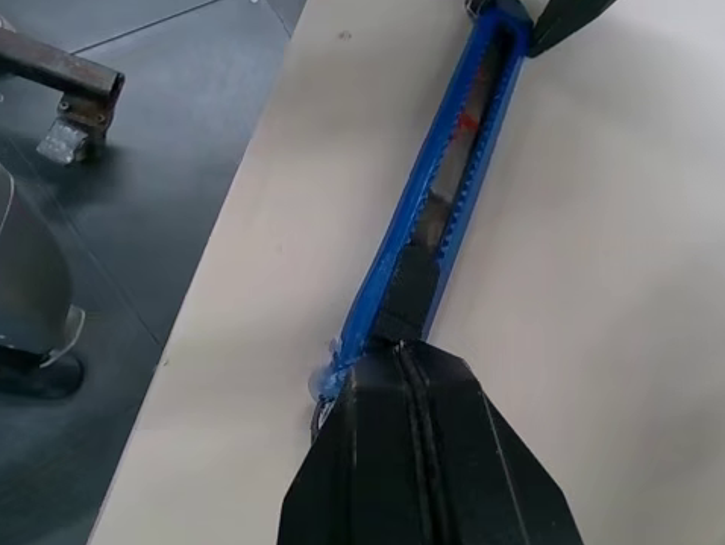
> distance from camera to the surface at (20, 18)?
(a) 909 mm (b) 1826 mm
a
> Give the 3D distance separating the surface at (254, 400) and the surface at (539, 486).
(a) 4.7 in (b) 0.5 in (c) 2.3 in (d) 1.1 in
c
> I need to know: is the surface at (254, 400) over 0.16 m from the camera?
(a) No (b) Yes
a
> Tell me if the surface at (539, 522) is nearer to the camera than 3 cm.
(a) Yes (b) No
b
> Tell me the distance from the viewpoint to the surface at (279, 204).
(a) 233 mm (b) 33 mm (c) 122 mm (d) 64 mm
c
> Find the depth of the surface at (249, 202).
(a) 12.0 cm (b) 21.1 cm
a
